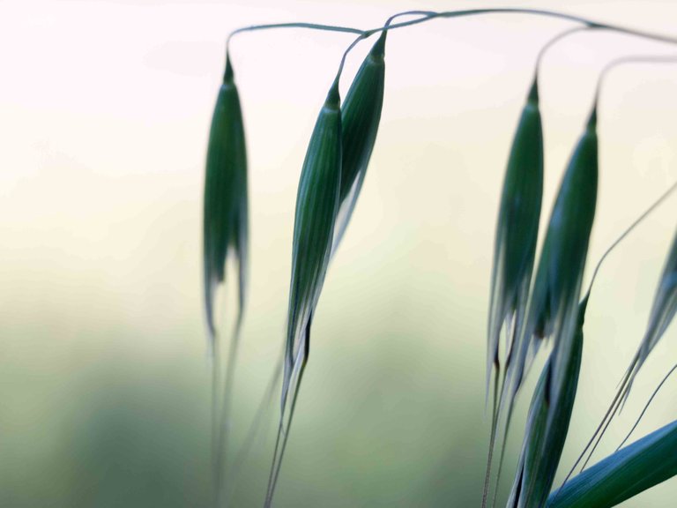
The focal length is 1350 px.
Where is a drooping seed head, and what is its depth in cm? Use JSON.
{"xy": [314, 227], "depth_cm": 10.4}
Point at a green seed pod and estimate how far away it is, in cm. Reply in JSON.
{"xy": [516, 227], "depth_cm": 10.3}
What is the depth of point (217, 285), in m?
0.11
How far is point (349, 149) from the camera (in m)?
0.11
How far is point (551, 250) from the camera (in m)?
0.10
